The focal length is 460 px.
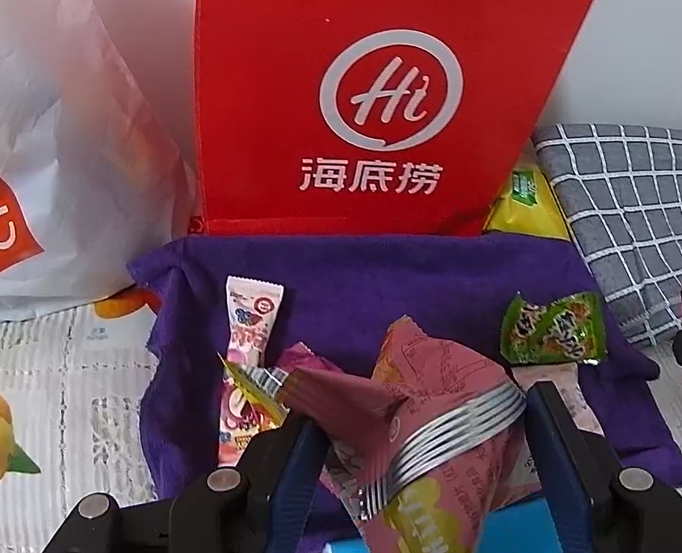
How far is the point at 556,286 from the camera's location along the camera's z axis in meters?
0.359

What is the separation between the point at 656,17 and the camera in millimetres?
347

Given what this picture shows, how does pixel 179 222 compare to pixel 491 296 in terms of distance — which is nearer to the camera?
pixel 179 222

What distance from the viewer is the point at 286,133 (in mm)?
264

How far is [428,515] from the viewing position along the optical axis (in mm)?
78

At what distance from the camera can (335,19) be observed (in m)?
0.208

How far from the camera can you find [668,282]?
1.191ft

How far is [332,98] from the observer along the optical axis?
0.814ft

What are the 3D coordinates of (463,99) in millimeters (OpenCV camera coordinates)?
(72, -109, 258)

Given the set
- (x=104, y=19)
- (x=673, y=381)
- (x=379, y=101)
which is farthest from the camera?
(x=673, y=381)

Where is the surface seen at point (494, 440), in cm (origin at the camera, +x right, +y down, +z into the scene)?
(3.1, 3.4, 8.7)

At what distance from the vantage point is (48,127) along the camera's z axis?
18.6cm

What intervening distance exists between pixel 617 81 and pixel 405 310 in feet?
1.178

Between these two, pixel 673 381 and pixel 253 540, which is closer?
pixel 253 540

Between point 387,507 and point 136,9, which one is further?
point 136,9

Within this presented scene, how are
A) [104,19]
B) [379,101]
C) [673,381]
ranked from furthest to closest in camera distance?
[673,381] → [104,19] → [379,101]

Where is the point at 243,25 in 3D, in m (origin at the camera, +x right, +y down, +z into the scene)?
(-0.054, -0.125, 0.204)

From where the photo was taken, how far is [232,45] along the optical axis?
0.694ft

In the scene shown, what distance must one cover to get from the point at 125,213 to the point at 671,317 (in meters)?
0.449

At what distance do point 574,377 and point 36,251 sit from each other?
1.214 ft

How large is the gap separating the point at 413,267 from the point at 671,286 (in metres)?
0.262

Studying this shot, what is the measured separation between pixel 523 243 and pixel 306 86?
229mm

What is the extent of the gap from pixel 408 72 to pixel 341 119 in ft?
0.160
